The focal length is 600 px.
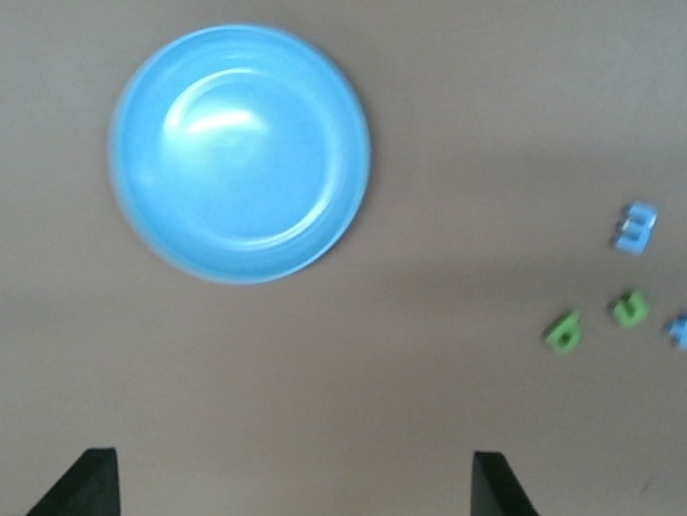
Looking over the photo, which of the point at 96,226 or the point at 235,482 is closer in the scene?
the point at 96,226

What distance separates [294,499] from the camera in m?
0.56

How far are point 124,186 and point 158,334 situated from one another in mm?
135

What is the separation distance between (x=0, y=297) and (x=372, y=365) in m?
0.33

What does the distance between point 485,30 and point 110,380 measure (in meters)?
0.44

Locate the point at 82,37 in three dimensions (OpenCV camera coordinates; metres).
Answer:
(-0.208, -0.175, 0.469)

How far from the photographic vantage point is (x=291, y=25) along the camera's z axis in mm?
468

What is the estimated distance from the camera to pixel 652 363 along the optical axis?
53.1cm

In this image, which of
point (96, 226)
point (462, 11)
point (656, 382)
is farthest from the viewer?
point (656, 382)

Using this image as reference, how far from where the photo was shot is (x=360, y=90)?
47.9cm

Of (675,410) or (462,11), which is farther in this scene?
(675,410)

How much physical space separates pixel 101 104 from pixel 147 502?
14.37 inches

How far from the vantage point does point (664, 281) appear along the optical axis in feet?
1.69

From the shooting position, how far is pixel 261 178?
0.49m

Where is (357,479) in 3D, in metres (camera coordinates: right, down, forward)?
(0.013, 0.205, 0.554)

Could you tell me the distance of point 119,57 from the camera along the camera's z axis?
18.61 inches

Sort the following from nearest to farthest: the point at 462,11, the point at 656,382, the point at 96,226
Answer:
the point at 462,11 → the point at 96,226 → the point at 656,382

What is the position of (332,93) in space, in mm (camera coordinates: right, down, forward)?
(-9, -127, 462)

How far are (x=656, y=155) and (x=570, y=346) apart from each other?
0.17 metres

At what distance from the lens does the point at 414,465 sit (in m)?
0.55

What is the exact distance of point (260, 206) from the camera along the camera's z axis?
1.608 ft

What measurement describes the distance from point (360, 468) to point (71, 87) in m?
0.41

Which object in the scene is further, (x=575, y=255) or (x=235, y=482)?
(x=235, y=482)
